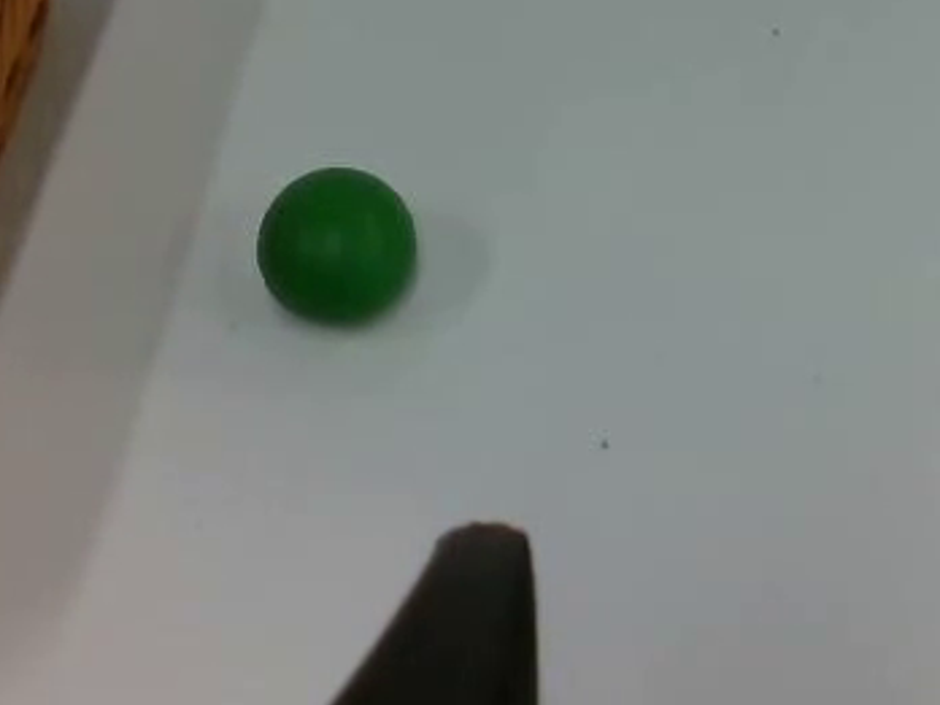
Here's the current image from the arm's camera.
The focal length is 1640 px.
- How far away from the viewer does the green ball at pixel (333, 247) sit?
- approximately 45.2 cm
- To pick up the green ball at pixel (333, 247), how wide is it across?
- approximately 4.4 cm
